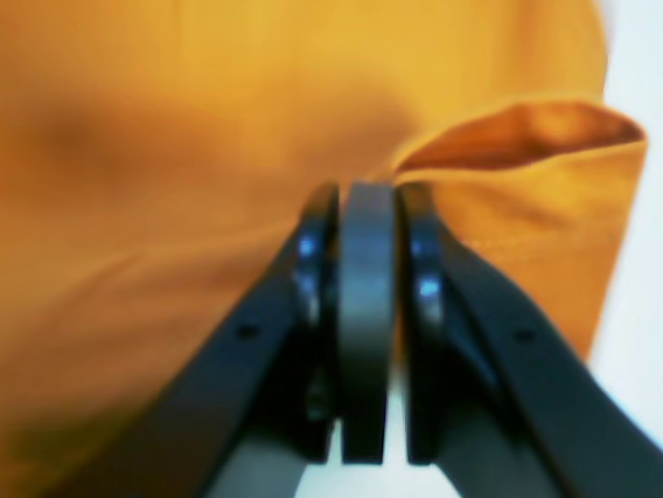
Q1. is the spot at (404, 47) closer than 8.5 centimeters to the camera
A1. No.

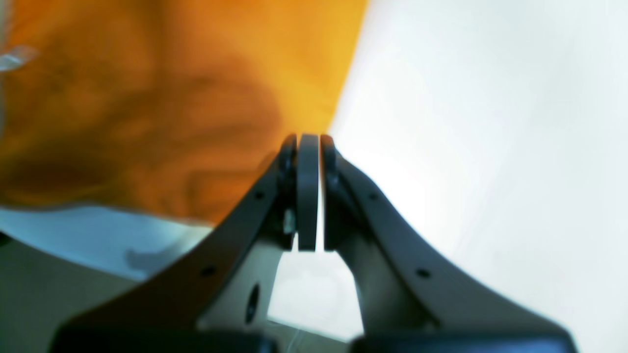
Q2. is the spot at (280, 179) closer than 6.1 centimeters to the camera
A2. No.

